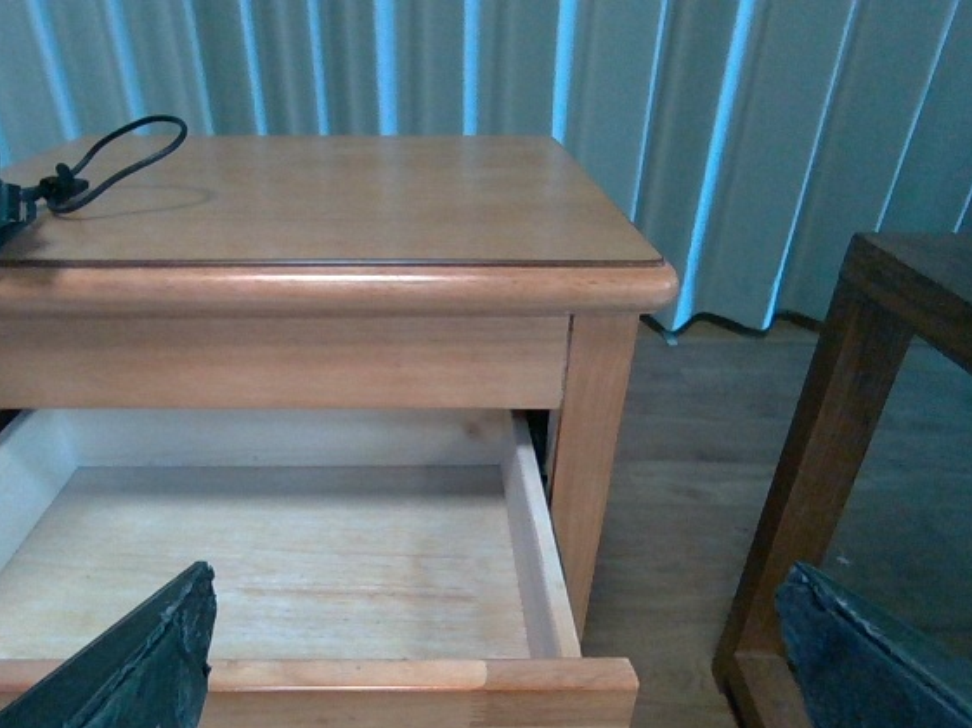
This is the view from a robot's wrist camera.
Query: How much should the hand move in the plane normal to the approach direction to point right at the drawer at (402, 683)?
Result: Left: 1.8cm, down: 13.9cm
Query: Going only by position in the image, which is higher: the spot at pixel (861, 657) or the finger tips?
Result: The finger tips
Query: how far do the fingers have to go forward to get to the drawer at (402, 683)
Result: 9.5cm
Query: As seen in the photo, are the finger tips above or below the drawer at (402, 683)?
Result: Above
